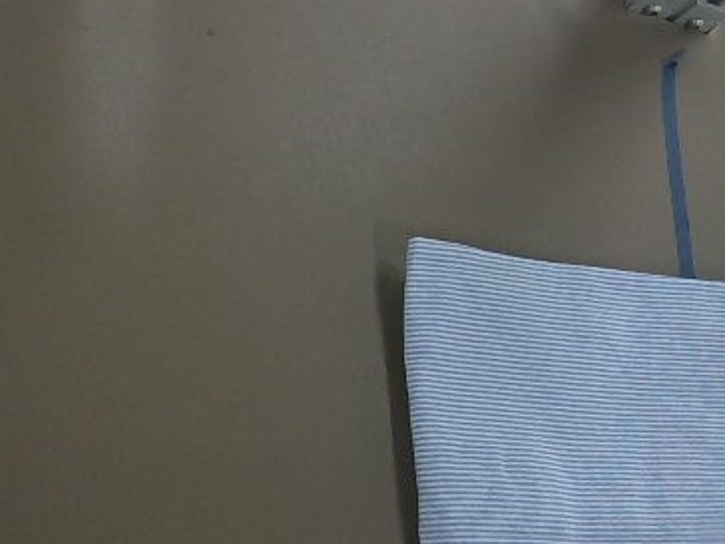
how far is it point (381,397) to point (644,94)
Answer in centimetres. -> approx 26.1 centimetres
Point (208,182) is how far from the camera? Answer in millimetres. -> Roughly 417 millimetres.
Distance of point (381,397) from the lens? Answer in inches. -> That's 16.5 inches.
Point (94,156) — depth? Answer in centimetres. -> 39.8 centimetres from the camera.
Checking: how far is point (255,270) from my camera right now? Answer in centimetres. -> Looks like 41.3 centimetres.
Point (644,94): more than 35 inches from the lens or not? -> No.
